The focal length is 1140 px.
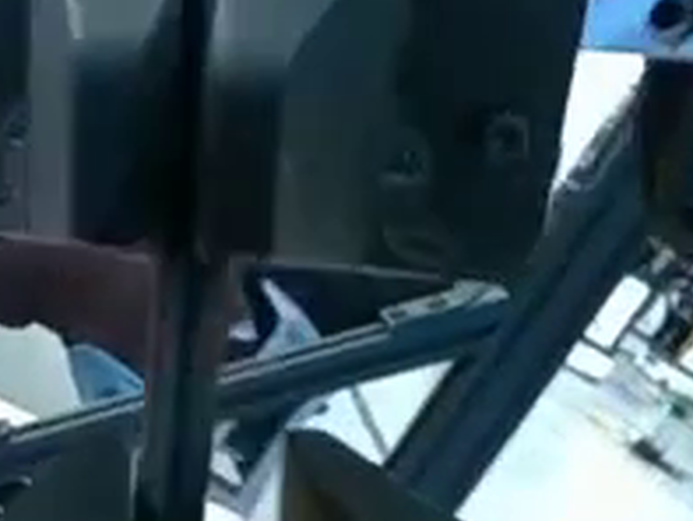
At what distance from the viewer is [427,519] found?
0.087 m

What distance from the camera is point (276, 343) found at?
21.71 inches

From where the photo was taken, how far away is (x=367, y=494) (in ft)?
0.296

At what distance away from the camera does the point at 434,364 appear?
0.562 metres

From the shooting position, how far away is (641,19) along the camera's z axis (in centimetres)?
13.6

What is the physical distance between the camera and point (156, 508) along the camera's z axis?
0.087 meters

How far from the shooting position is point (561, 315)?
552 mm

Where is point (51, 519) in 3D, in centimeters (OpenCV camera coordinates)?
(-2.1, 1.8, 7.9)

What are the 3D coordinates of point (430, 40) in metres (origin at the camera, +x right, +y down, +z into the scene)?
(0.008, -0.023, 0.125)

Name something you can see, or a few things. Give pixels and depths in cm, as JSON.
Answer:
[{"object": "slim dark brush", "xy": [188, 403], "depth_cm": 8.8}]

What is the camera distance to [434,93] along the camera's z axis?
127mm
